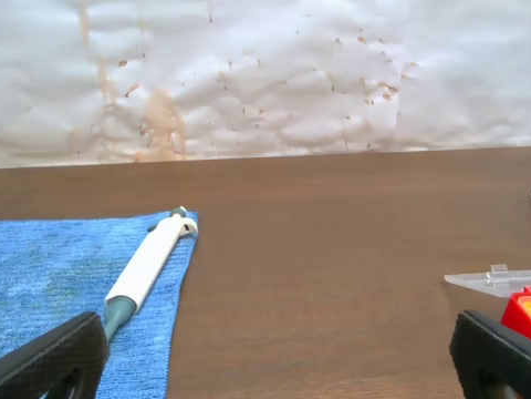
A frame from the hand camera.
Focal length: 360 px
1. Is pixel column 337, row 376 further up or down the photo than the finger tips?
In the photo, pixel column 337, row 376 appears further down.
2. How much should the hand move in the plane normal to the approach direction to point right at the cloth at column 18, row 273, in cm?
Aligning the claw with the cloth at column 18, row 273 in the gripper's own frame takes 27 centimetres to the left and 15 centimetres down.
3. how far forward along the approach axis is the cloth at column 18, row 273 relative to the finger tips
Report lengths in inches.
Along where the gripper points, the separation between its tips and the cloth at column 18, row 273 is 8 inches.
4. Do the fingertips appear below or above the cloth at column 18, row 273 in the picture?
In the picture, the fingertips are below the cloth at column 18, row 273.
